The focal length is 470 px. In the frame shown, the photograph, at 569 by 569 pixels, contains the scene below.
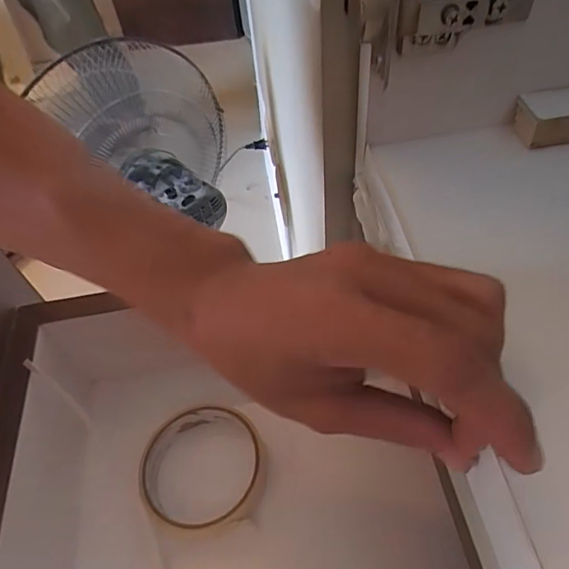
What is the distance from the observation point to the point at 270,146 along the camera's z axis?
3.441 ft

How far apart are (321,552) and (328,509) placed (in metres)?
0.026

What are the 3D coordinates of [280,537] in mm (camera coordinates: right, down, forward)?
(-2, 171, 325)

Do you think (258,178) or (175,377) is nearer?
(175,377)

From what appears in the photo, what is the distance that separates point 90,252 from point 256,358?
0.318 feet

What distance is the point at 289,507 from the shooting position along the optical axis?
331 millimetres

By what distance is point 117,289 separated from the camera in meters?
0.229

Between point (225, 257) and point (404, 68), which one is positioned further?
point (404, 68)

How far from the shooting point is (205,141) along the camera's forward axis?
82.1 cm

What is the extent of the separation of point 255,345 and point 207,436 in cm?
22.2

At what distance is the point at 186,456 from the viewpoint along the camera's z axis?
0.365m

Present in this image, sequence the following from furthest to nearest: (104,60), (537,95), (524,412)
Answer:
(104,60)
(537,95)
(524,412)

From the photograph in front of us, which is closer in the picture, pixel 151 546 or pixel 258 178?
pixel 151 546

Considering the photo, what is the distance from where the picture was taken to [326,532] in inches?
12.65

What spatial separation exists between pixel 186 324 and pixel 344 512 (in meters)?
0.195

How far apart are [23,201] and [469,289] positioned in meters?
0.193

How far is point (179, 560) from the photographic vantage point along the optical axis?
325mm

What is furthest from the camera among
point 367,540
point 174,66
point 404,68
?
point 174,66

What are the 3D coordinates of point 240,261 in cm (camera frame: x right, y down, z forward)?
(-2.1, -1.1, 22.5)

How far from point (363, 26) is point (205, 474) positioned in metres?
0.310

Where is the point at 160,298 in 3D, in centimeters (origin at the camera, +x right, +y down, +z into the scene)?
(-5.5, 0.6, 21.6)

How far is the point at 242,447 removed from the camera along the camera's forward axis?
36.4 centimetres

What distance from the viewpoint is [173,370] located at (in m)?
0.419
